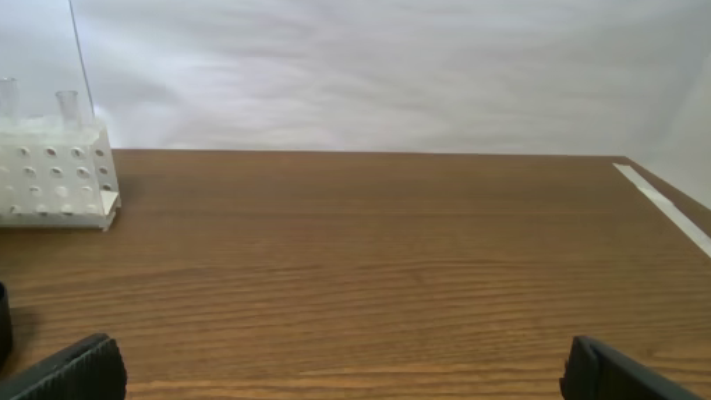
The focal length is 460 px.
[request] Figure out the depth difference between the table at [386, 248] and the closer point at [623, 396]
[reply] 36.9 centimeters
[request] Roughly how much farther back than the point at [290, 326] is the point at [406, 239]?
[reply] 12.3 centimeters
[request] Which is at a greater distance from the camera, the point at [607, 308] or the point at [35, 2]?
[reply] the point at [35, 2]
